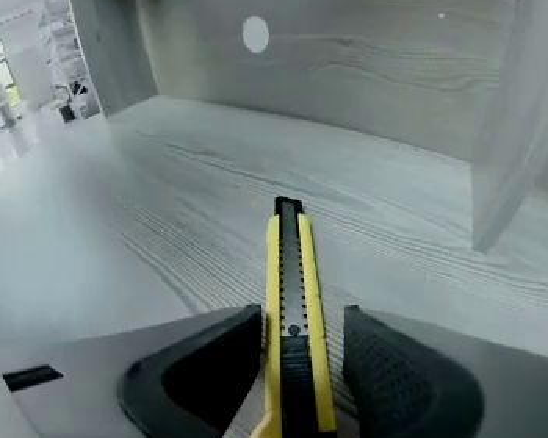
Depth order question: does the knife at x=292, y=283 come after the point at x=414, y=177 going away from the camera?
No
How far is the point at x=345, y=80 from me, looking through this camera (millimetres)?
233 millimetres
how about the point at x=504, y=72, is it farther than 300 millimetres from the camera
No
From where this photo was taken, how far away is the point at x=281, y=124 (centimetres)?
29.3 centimetres
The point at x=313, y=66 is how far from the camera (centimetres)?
24.4 centimetres
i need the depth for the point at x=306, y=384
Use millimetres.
100 millimetres
